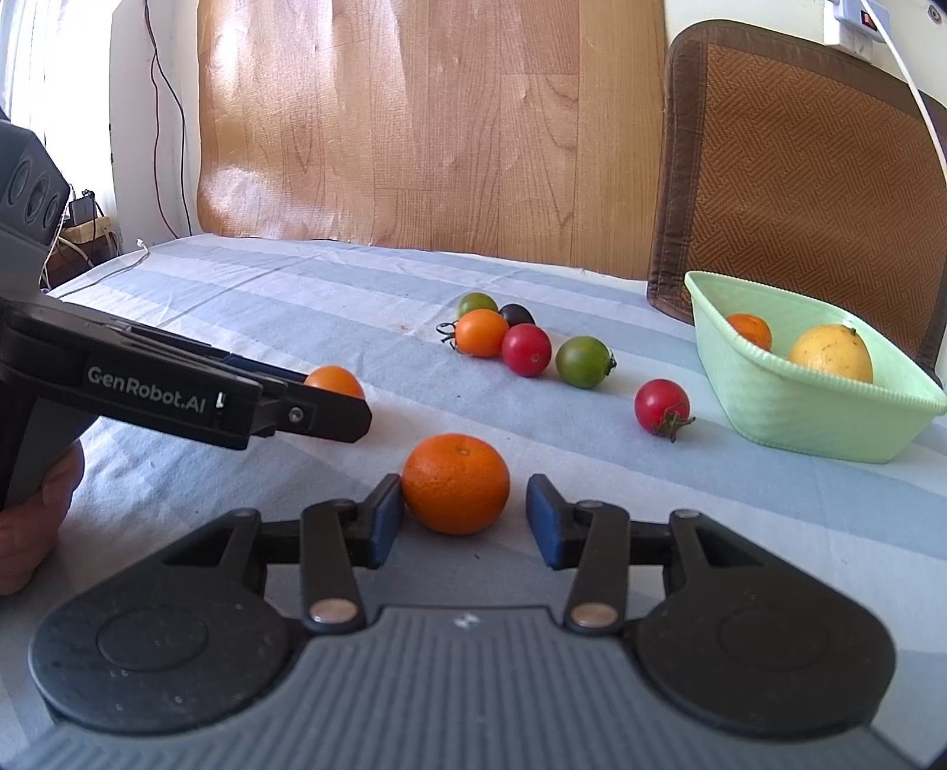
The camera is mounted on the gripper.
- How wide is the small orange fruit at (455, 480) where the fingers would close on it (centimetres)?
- 3.3 centimeters
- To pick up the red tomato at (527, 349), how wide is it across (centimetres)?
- 2.9 centimeters
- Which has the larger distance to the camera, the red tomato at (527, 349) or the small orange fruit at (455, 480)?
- the red tomato
